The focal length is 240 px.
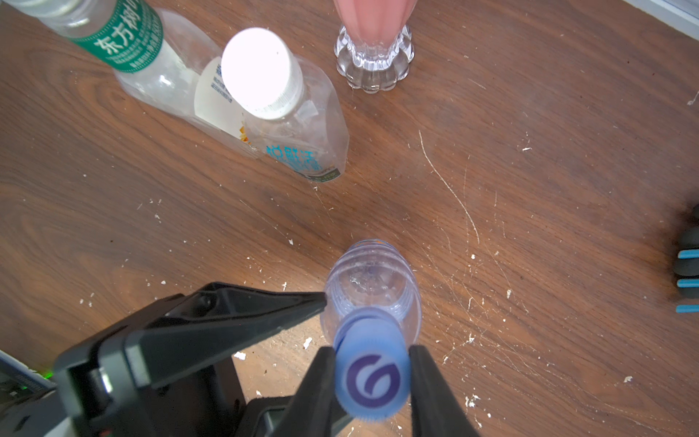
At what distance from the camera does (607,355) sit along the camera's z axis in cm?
29.8

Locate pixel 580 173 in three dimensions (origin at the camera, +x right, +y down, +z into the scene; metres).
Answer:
(0.272, -0.054, 0.304)

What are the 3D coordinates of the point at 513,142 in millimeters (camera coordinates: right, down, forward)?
(189, -91, 305)

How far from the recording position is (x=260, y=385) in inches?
11.54

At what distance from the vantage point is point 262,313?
4.75 inches

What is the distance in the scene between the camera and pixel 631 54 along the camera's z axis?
309 millimetres

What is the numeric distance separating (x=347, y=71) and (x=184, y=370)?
11.67 inches

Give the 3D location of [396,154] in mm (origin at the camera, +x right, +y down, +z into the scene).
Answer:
(44, -76, 303)

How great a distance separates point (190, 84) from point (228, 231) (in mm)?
169

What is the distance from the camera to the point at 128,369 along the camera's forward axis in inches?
3.67

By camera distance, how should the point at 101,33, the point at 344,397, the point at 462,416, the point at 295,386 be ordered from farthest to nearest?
1. the point at 295,386
2. the point at 101,33
3. the point at 344,397
4. the point at 462,416

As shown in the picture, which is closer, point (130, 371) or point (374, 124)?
point (130, 371)

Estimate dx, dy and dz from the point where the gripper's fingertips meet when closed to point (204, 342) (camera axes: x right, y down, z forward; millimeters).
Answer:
(-68, -2, 8)

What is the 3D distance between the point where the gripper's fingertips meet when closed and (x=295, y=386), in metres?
0.25

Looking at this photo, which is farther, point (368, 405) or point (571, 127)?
point (571, 127)

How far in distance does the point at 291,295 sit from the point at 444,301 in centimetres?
21.8

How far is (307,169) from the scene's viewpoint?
0.23m

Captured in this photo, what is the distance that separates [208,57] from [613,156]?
445mm

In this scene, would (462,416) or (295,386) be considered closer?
(462,416)

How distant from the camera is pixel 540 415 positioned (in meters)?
0.29

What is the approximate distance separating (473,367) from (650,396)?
8.71 inches

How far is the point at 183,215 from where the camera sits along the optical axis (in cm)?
29.7

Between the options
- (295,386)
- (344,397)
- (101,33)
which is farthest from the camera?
(295,386)

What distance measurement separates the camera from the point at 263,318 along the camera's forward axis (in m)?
0.12

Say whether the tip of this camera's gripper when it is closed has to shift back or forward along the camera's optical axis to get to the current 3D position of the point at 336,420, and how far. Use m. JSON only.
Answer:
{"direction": "forward", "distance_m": 0.024}

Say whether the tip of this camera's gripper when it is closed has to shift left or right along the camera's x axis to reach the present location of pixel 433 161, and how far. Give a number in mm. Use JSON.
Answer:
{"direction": "right", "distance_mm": 88}

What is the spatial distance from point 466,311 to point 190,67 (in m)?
0.34
